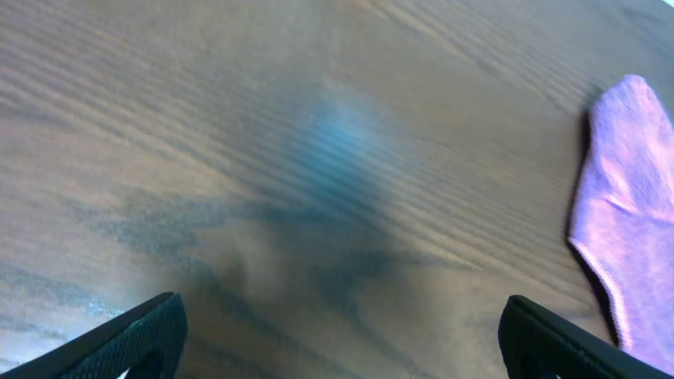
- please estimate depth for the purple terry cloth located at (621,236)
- 283mm
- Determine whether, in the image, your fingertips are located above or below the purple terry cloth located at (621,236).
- below
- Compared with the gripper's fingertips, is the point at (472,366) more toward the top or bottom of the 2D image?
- bottom
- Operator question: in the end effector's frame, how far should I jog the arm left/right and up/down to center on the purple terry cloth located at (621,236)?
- right 236mm, then down 87mm
